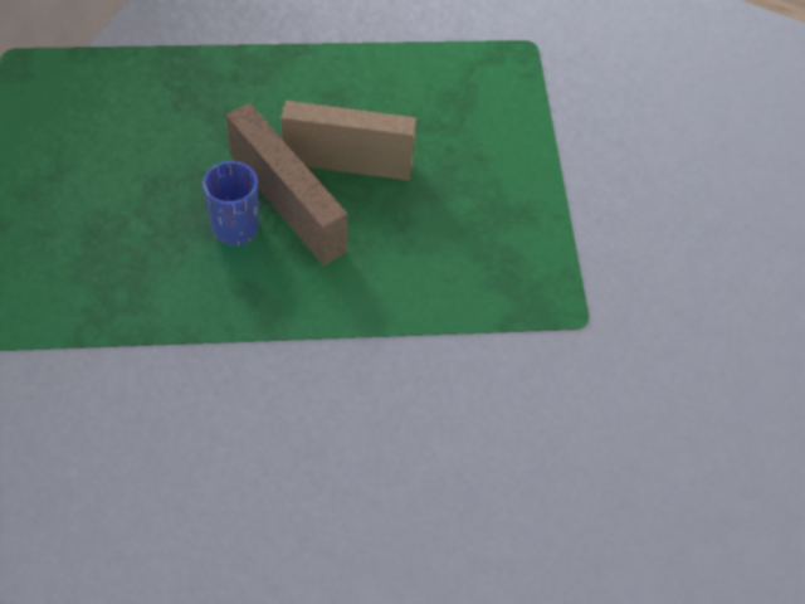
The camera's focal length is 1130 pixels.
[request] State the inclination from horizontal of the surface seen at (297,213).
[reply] 90°
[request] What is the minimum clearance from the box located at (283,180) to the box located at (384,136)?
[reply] 9 mm
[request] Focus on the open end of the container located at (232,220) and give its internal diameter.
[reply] 39 mm
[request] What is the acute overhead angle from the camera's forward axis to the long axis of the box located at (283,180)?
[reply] 42°
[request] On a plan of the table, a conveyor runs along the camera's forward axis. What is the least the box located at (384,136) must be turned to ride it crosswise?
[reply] 7°
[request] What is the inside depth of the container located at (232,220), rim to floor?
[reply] 58 mm
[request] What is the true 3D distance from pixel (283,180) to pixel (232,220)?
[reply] 53 mm
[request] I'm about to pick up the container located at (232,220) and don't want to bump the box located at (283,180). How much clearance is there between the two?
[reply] 16 mm
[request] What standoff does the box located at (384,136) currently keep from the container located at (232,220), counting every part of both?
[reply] 57 mm
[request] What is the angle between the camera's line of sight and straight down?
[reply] 32°
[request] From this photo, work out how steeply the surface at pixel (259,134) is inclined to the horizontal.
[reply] 0°
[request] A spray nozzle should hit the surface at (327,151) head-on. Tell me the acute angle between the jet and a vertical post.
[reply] 90°
